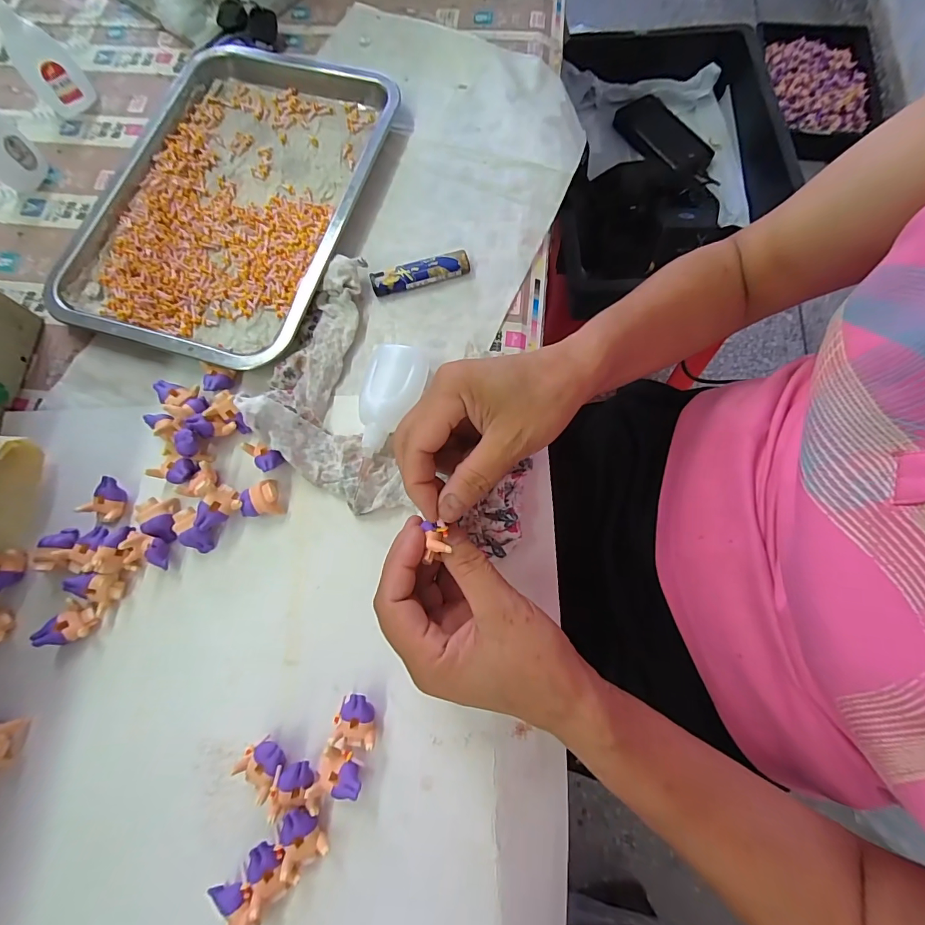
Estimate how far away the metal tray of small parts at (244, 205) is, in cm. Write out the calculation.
Edges: (287, 54), (153, 348)
Real size ≈ 27.9 cm
Size in pixels = √((287 - 153)² + (348 - 54)²) = 323 px
Focal length ≈ 430 px
Distance from the camera = focal length × real size / size in pixels = 430 × 27.9 / 323 = 37.1 cm
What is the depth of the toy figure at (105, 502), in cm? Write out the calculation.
Edges: (109, 476), (80, 512)
Real size ≈ 3.2 cm
Size in pixels = √((109 - 80)² + (512 - 476)²) = 46 px
Distance from the camera = focal length × real size / size in pixels = 430 × 3.2 / 46 = 29.9 cm
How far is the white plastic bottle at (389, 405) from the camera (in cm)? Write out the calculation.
Edges: (408, 345), (370, 455)
Real size ≈ 8.4 cm
Size in pixels = √((408 - 370)² + (455 - 345)²) = 116 px
Distance from the camera = focal length × real size / size in pixels = 430 × 8.4 / 116 = 31.1 cm
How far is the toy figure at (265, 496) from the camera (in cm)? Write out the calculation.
Edges: (239, 501), (284, 501)
Real size ≈ 3.1 cm
Size in pixels = 284 - 239 = 45 px
Distance from the camera = focal length × real size / size in pixels = 430 × 3.1 / 45 = 29.6 cm
